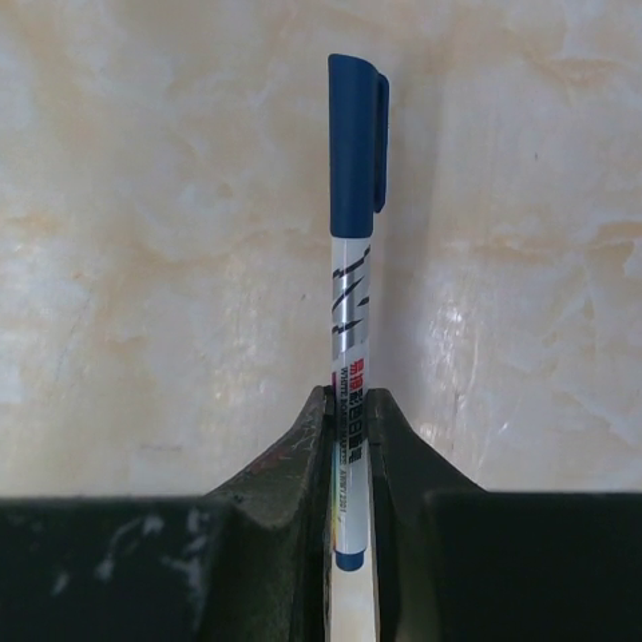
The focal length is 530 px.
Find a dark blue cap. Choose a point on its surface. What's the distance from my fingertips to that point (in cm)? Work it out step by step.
Where the fingertips would meet: pixel (357, 396), depth: about 14.9 cm
Dark blue cap: pixel (357, 86), depth: about 11.7 cm
Forward = object depth - fingertip depth = 11.7 - 14.9 = -3.2 cm
Right of the fingertips: about 0.1 cm
Down from the fingertips: about -7.4 cm
Distance = sqrt(forward^2 + right^2 + down^2) = sqrt((-3.2)^2 + 0.1^2 + (-7.4)^2) = 8.1 cm
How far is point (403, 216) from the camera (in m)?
0.16
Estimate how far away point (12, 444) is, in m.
0.17
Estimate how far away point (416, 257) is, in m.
0.16
